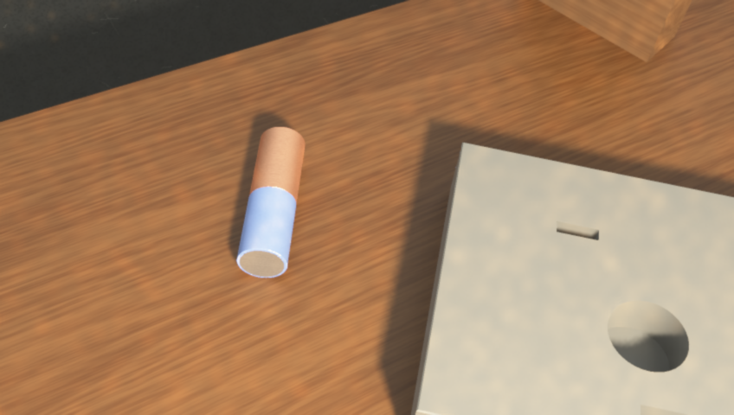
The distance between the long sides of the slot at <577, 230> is 0.6 centimetres.
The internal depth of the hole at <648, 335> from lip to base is 2.0 centimetres.
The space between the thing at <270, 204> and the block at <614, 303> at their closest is 6.2 centimetres.
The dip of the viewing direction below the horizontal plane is 51°.
